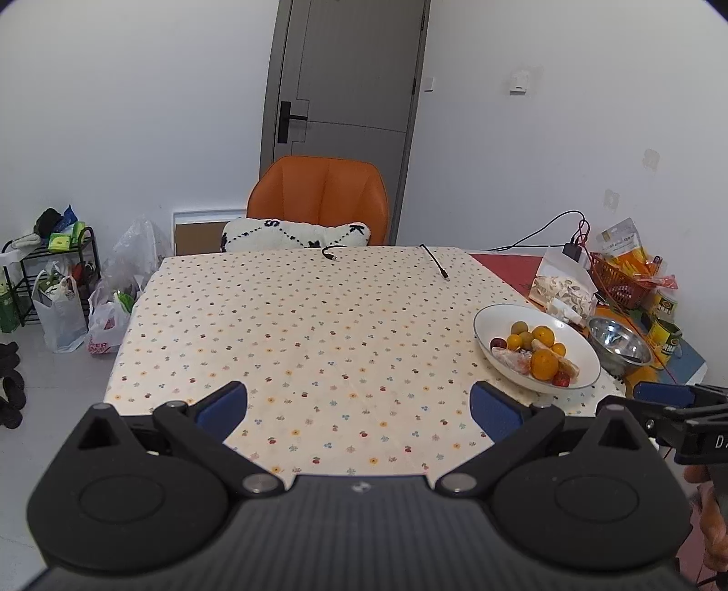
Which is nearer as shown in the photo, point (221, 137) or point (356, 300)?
point (356, 300)

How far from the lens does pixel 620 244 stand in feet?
2.470

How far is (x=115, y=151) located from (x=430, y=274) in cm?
171.8

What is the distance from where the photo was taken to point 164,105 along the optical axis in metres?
1.292

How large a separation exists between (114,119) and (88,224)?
23.67 inches

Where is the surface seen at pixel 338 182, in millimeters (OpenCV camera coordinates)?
(-76, -410, 1097)

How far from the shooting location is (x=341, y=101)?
1.622m

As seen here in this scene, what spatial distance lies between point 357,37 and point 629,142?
1.494 metres

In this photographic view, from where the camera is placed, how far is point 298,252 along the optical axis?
0.701m

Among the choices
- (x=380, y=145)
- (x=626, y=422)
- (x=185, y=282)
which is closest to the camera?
(x=626, y=422)

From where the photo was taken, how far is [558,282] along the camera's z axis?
1.946ft

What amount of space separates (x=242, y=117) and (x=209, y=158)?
27.6cm

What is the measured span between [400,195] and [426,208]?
298 millimetres

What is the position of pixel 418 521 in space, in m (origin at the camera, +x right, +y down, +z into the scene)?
(0.010, 0.038, 0.049)

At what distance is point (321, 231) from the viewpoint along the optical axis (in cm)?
105.4

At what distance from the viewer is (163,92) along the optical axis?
125.2cm

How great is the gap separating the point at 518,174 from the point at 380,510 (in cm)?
138.8

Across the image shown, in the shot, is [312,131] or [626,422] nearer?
[626,422]

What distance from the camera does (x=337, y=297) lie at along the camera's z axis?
55.0 centimetres

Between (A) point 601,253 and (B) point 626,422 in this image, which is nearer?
(B) point 626,422

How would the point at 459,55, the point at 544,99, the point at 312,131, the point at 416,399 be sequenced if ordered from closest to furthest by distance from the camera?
the point at 416,399 → the point at 544,99 → the point at 459,55 → the point at 312,131

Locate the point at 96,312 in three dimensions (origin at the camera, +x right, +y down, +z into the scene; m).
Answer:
(-1.264, 0.039, 1.256)

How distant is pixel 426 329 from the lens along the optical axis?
1.623ft
